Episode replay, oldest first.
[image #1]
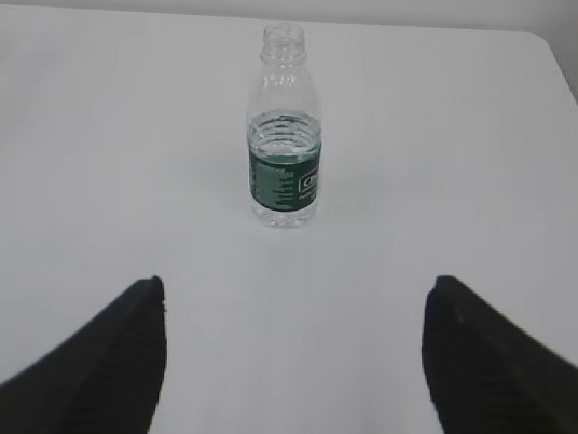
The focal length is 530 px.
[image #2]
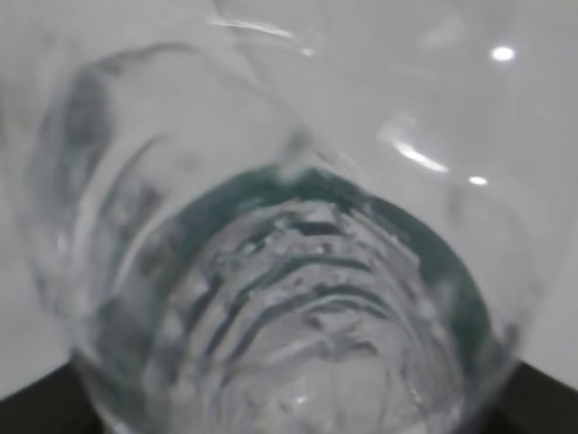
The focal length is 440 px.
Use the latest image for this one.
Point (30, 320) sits 22.9 cm from the camera.
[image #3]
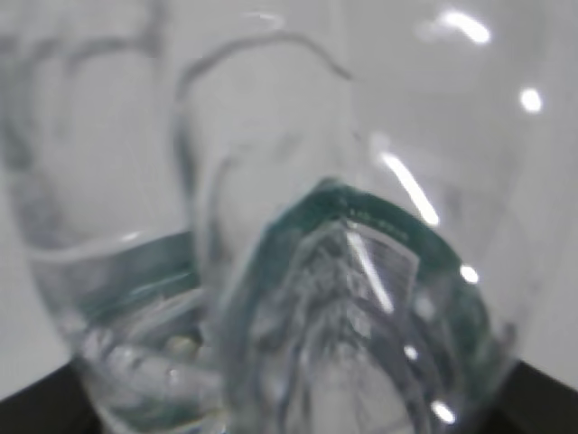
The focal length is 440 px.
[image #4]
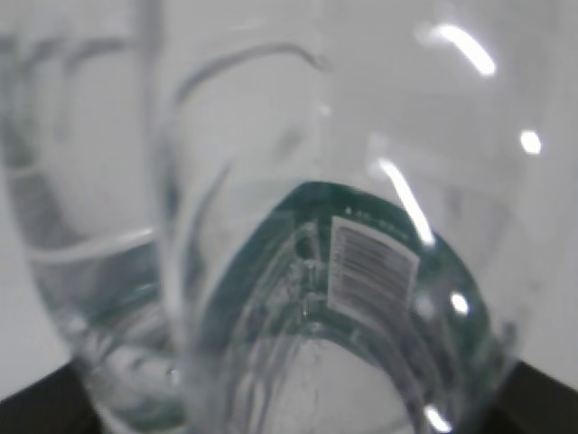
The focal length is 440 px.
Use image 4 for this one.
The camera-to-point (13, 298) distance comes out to 29.7 cm.
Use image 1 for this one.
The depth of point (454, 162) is 54.7 cm.
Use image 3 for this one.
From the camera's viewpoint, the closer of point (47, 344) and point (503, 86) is point (47, 344).
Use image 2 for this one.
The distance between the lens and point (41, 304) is 23.6 cm.
